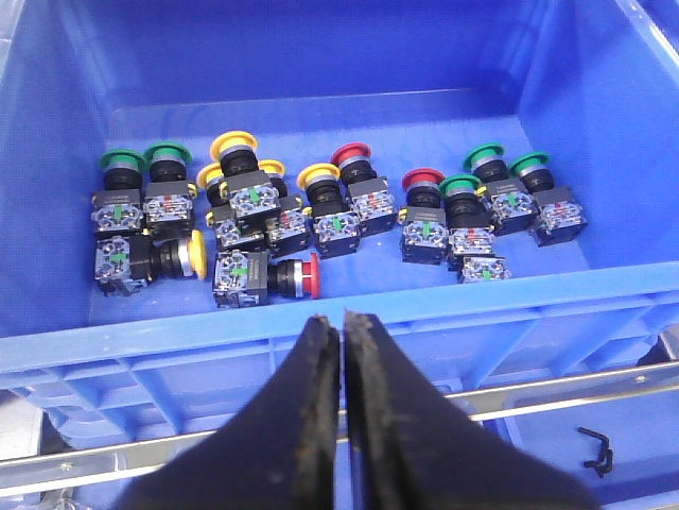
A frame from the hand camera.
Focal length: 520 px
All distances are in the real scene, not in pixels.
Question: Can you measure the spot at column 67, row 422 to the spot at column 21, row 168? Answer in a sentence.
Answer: The real-world distance between the spot at column 67, row 422 and the spot at column 21, row 168 is approximately 0.148m.

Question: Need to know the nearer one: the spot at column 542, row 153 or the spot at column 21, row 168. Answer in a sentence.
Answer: Measured from the camera, the closer of the spot at column 542, row 153 and the spot at column 21, row 168 is the spot at column 21, row 168.

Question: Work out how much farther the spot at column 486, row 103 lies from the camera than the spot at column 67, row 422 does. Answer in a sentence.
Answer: The range offset of the spot at column 486, row 103 beyond the spot at column 67, row 422 is 0.238m.

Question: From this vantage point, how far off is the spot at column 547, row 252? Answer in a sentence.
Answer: The spot at column 547, row 252 sits 0.443m from the camera.

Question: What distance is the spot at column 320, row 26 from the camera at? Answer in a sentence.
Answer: Seen from the camera, the spot at column 320, row 26 lies at a depth of 0.457m.

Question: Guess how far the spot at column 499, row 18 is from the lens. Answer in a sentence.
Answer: From where the picture was taken, the spot at column 499, row 18 is about 0.482m away.

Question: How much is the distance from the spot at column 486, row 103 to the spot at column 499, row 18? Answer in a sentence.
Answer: Measured in 3D, the distance from the spot at column 486, row 103 to the spot at column 499, row 18 is 0.086m.

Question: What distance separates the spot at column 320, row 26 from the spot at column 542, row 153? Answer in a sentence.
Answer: Measured in 3D, the distance from the spot at column 320, row 26 to the spot at column 542, row 153 is 0.223m.

